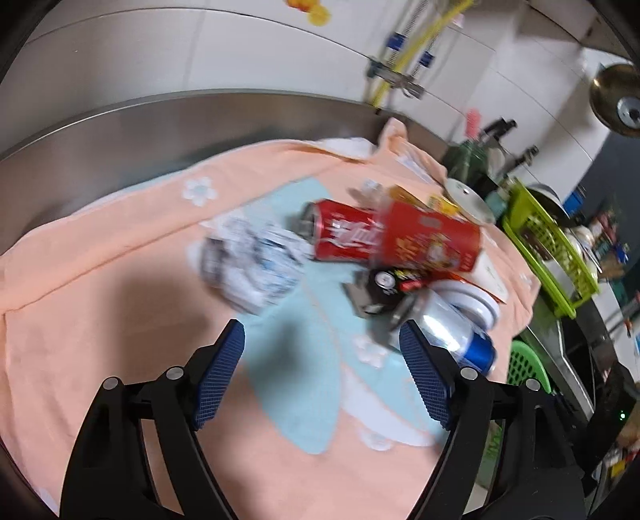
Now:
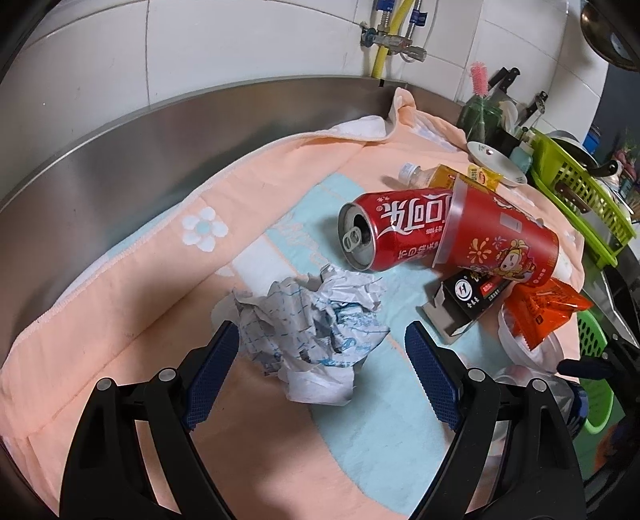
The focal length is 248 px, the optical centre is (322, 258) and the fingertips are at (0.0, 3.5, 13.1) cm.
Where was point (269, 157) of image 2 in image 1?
[262, 152]
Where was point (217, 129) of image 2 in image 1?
[227, 121]
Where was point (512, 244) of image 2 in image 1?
[433, 238]
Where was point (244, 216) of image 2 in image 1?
[231, 189]
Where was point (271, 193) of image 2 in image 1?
[255, 179]
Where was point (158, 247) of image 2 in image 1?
[163, 194]
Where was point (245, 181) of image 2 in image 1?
[238, 165]
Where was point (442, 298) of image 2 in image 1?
[366, 282]
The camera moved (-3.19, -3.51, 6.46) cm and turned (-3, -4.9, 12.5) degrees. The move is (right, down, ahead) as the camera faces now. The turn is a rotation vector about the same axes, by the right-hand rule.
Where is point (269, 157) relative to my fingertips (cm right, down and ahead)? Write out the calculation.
Match in image 1: (262, 152)
Lens distortion: too large to triangulate
Depth by eye ~ 25.2 cm
Right of the camera ~ -5.8 cm
Down from the camera ~ -11.1 cm
Offset = (right, down, depth) - fingertips = (-5.8, -11.1, 25.2) - (0.0, 3.5, 13.1) = (-5.8, -14.6, 12.1) cm
Between the fingers? no
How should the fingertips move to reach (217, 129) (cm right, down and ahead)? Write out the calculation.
Match in image 1: (227, 121)
Lens distortion: too large to triangulate
Depth by eye ~ 20.3 cm
Right of the camera ~ -10.4 cm
Down from the camera ~ -12.7 cm
Offset = (right, down, depth) - fingertips = (-10.4, -12.7, 20.3) - (0.0, 3.5, 13.1) = (-10.4, -16.2, 7.2) cm
Between the fingers? no
